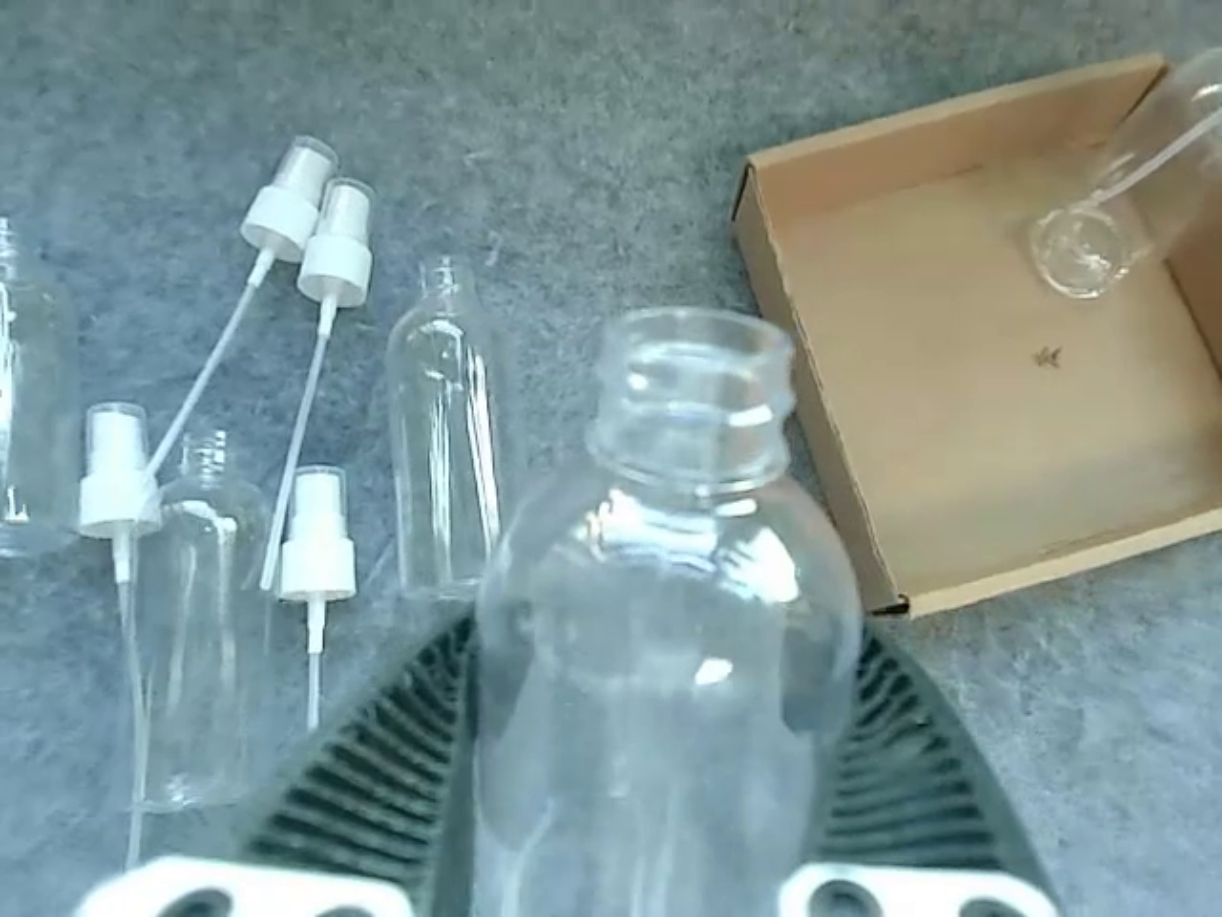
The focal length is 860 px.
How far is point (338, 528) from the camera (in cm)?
27.9
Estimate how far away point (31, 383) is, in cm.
29.5
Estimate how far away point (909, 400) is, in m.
0.300
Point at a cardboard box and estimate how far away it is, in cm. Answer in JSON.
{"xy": [957, 383], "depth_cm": 30.1}
